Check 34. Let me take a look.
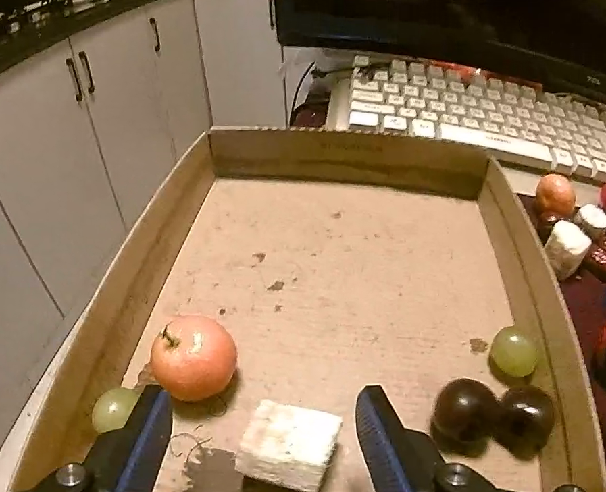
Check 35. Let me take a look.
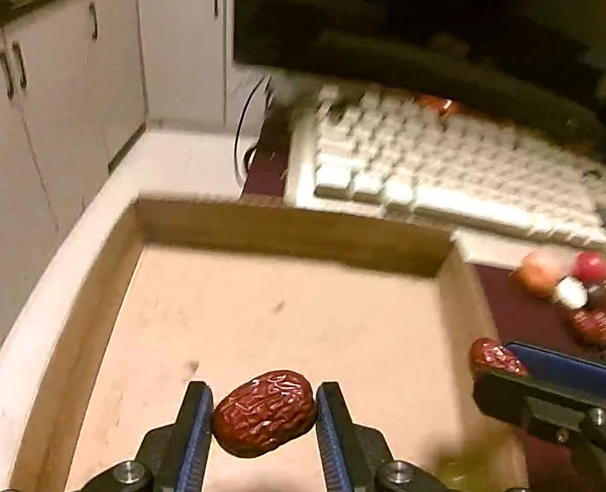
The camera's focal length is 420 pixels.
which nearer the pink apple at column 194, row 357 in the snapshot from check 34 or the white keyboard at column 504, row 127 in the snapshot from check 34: the pink apple
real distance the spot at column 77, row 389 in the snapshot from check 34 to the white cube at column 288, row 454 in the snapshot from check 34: 8.9cm
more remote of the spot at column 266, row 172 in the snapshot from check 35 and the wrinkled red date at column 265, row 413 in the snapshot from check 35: the spot at column 266, row 172 in the snapshot from check 35
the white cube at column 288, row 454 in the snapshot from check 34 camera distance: 12.3cm
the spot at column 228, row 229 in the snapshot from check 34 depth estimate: 25.5cm
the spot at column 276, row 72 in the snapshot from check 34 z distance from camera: 160.6cm
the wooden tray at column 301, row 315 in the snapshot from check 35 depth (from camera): 23.3cm
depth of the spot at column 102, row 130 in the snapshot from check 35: 131.2cm
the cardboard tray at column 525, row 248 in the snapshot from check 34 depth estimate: 20.9cm
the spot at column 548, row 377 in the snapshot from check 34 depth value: 16.0cm
